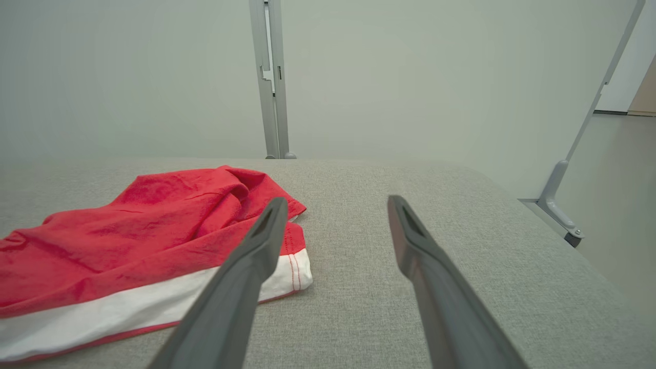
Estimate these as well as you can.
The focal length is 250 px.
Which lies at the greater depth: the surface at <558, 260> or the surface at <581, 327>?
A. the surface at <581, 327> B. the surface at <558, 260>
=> B
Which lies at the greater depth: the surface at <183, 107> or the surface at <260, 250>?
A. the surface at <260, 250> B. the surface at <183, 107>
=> B
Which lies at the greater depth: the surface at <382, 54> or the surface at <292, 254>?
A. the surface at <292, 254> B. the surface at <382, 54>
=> B
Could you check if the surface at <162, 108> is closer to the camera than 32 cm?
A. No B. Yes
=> A
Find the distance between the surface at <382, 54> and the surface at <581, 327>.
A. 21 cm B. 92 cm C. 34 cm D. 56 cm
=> D
